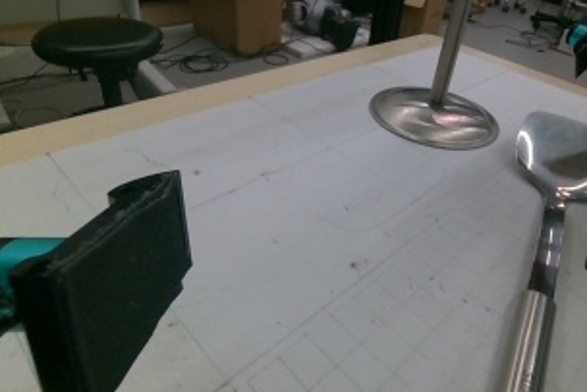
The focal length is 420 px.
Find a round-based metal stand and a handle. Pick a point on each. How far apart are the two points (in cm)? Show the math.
Round-based metal stand: pixel (435, 118), depth ≈ 46.8 cm
Handle: pixel (524, 373), depth ≈ 22.1 cm
Gap across the image ≈ 16.3 cm
Depth gap = 46.8 - 22.1 = 24.7 cm
Total distance = √(gap across the image² + depth gap²) = √(16.3² + 24.7²) = 29.6 cm
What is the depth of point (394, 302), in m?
0.26
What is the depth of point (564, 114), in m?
0.55
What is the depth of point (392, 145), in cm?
42.0
